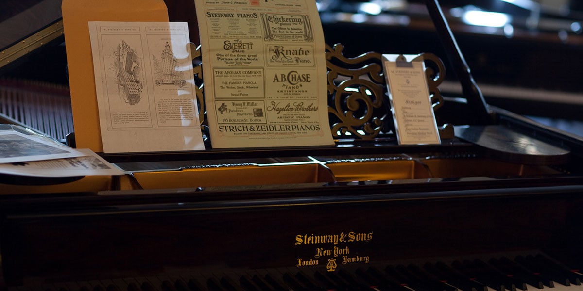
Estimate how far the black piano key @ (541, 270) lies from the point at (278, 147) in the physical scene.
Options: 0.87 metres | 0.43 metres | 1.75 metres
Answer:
0.43 metres
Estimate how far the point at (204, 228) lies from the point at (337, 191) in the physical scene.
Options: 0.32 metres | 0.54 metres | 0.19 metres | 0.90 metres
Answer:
0.19 metres
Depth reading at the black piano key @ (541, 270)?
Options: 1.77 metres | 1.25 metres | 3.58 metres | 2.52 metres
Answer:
1.25 metres
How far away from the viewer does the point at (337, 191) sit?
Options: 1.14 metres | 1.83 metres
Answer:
1.14 metres
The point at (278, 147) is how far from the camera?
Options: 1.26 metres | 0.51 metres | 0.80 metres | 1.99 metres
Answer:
1.26 metres
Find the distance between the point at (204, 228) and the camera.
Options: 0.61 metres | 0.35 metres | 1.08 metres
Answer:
1.08 metres
